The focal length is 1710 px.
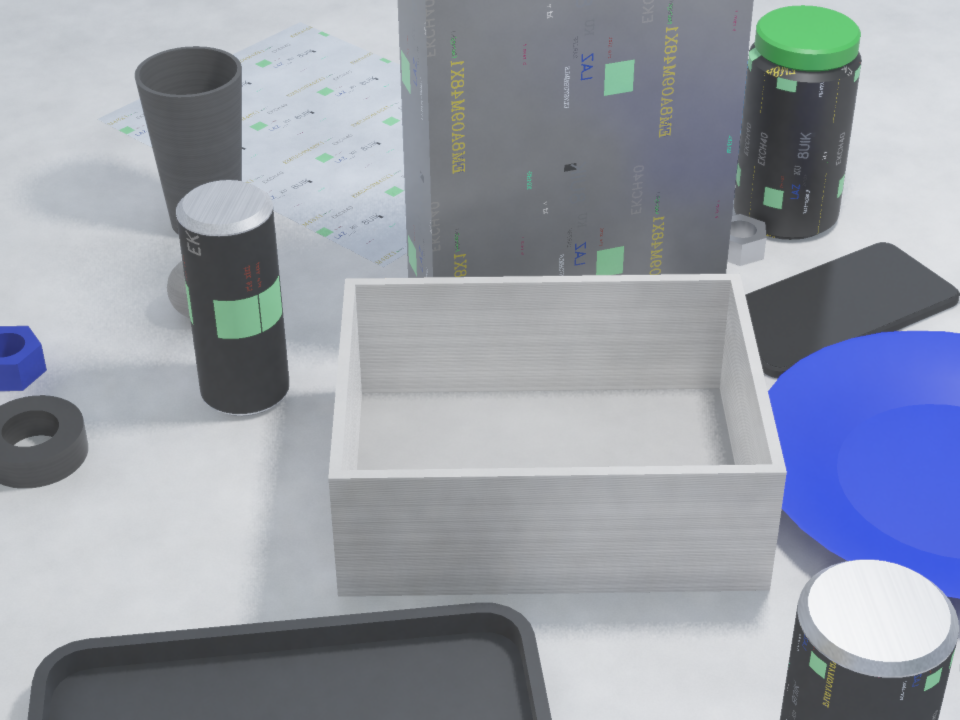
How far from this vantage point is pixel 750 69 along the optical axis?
1.091 metres

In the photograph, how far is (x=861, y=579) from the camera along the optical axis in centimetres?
72.0

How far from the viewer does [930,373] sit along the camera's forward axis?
1.010 m

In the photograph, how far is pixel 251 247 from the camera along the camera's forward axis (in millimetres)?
928

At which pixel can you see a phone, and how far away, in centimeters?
(843, 303), 107.1 centimeters

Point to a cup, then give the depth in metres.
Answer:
[192,122], 1.081 metres

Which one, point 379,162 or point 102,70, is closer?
point 379,162

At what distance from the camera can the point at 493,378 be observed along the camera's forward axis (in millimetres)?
1005

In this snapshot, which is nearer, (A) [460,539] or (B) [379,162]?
(A) [460,539]

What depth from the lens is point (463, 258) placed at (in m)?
1.001

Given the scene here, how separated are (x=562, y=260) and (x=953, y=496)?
10.44 inches

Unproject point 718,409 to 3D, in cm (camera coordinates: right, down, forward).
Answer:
(13.9, 2.9, 99.7)

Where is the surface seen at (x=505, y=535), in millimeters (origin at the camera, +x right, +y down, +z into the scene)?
(13, 88, 858)

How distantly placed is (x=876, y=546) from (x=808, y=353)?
0.556 ft

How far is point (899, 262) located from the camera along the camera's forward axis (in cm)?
110.6

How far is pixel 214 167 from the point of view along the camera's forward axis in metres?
1.109

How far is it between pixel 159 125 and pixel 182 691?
0.409 metres

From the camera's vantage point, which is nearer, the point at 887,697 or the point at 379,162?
the point at 887,697

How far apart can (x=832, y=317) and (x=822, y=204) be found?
0.100 m
